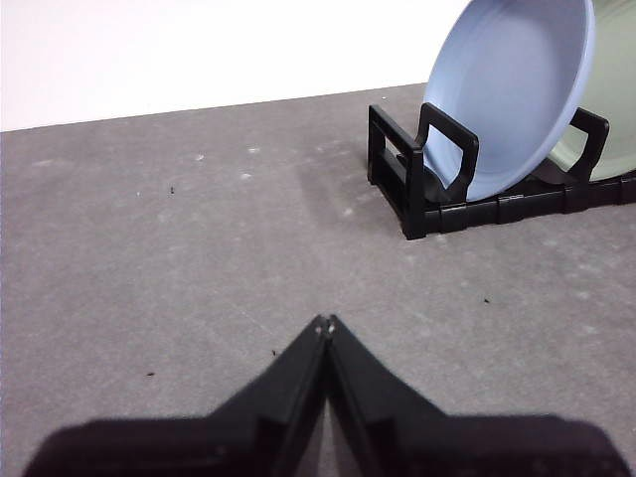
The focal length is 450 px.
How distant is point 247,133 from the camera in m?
0.596

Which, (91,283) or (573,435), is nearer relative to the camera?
(573,435)

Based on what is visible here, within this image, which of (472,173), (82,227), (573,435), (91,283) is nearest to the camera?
(573,435)

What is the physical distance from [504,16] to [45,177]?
50.0 cm

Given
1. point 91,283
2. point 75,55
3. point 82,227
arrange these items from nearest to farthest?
point 91,283 → point 82,227 → point 75,55

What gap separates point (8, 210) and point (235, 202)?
22.4cm

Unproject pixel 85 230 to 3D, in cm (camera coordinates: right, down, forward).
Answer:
(-21.5, -0.8, 40.7)

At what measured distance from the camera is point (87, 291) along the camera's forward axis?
13.14 inches

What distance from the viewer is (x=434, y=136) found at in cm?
44.9

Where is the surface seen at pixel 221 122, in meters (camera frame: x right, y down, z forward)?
(-0.147, -0.164, 0.635)

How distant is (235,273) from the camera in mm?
346

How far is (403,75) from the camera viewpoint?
755 mm

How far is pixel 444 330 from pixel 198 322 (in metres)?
0.162

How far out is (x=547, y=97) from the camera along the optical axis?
0.342 m

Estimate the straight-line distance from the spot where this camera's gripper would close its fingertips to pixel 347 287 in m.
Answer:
0.194

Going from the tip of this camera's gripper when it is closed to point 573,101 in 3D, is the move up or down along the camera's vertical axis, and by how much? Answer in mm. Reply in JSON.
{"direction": "up", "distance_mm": 119}

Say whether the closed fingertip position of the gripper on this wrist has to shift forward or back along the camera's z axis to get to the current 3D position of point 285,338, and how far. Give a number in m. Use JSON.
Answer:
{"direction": "forward", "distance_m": 0.155}

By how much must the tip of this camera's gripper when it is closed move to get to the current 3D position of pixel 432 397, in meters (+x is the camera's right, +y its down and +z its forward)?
(0.058, 0.059, 0.113)

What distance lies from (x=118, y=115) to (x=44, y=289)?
0.418 metres

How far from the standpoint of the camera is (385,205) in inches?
16.66

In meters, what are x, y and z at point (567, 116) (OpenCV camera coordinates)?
(0.165, -0.083, 0.308)

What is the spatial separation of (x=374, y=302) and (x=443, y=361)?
0.212ft

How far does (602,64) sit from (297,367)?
469 mm

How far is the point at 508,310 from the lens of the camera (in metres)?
0.298

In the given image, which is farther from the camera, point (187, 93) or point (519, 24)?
point (187, 93)

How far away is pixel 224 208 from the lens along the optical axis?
43.1 cm

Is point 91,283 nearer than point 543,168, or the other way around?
point 91,283
